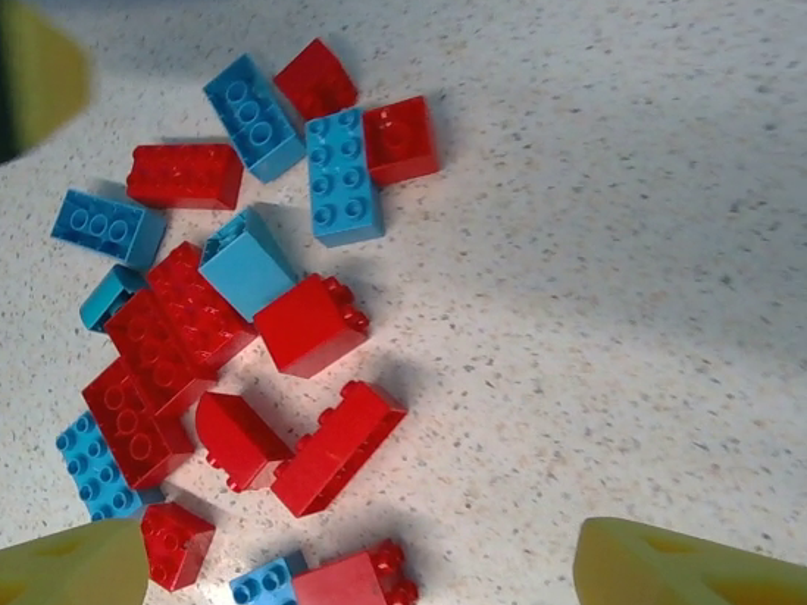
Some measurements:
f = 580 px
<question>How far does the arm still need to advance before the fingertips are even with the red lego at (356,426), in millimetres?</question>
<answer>It's 134mm.</answer>
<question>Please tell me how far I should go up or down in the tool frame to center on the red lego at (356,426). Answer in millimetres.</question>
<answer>You'd move 72mm down.</answer>
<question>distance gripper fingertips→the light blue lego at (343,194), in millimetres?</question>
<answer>I estimate 214mm.</answer>
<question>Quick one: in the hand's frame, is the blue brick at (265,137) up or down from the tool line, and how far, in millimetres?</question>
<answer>Shift 30mm up.</answer>
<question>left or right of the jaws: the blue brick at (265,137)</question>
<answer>Left.</answer>
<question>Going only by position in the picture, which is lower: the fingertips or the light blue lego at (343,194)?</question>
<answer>In the picture, the fingertips appear lower than the light blue lego at (343,194).</answer>
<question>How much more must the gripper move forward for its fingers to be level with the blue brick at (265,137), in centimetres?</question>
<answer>The blue brick at (265,137): 25cm.</answer>
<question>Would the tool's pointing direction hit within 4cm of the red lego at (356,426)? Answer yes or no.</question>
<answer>No</answer>
